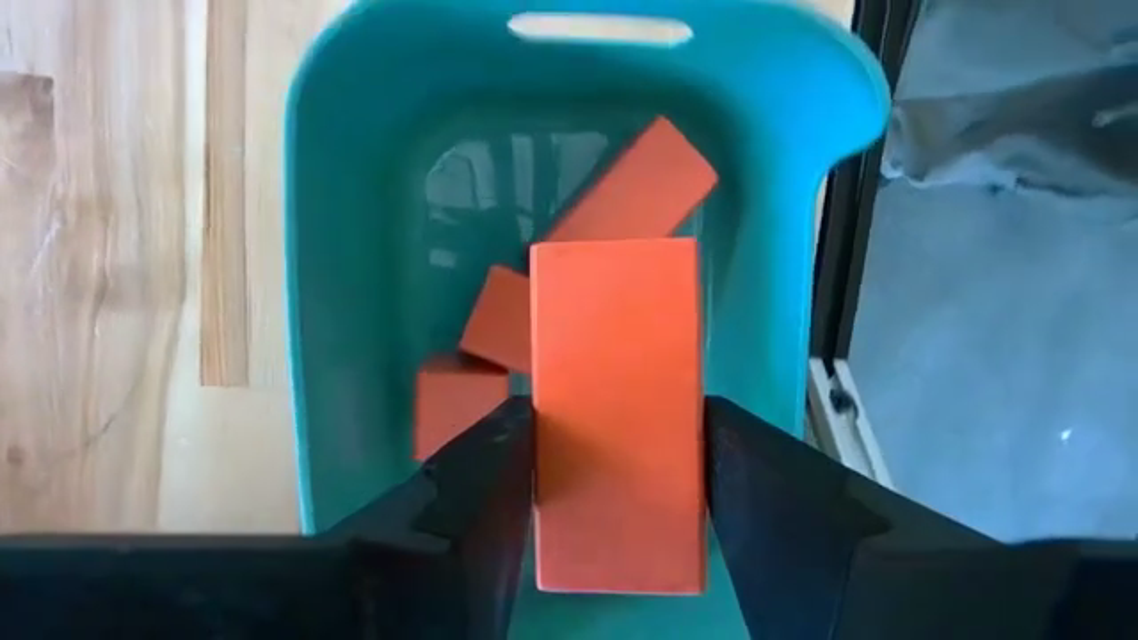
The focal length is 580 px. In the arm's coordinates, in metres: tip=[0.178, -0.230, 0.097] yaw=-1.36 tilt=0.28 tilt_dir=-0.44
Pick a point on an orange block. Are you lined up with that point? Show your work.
Orange block: pixel (614, 290)
Spot straight below the gripper: (626, 426)
Gap right in the picture ≈ -0.005 m
Gap up in the picture ≈ 0.027 m
Picture right, in the arm's axes = (cos(yaw), sin(yaw)) = (cos(-1.36), sin(-1.36)) = (0.209, -0.978)
Picture up, in the arm's axes = (-sin(yaw), cos(yaw)) = (0.978, 0.209)
Move = gap right × picture right + gap up × picture up = -0.005 × (0.209, -0.978) + 0.027 × (0.978, 0.209) = (0.025, 0.011) m
Target = tip + move = (0.178, -0.230) + (0.025, 0.011) = (0.203, -0.219) m
Distance to move = √(0.025² + 0.011²) = 0.027 m
Lined up (within 0.02 m)? 0.027 ≥ 0.02, so no
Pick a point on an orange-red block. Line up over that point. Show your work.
Orange-red block: pixel (658, 180)
Spot straight below the gripper: (626, 426)
Gap right in the picture ≈ 0.031 m
Gap up in the picture ≈ 0.056 m
Picture right, in the arm's axes = (cos(yaw), sin(yaw)) = (cos(-1.36), sin(-1.36)) = (0.209, -0.978)
Picture up, in the arm's axes = (-sin(yaw), cos(yaw)) = (0.978, 0.209)
Move = gap right × picture right + gap up × picture up = 0.031 × (0.209, -0.978) + 0.056 × (0.978, 0.209) = (0.061, -0.019) m
Target = tip + move = (0.178, -0.230) + (0.061, -0.019) = (0.239, -0.249) m
Distance to move = √(0.061² + (-0.019)²) = 0.064 m
Lined up before moving (within 0.02 m)? 0.064 ≥ 0.02, so no
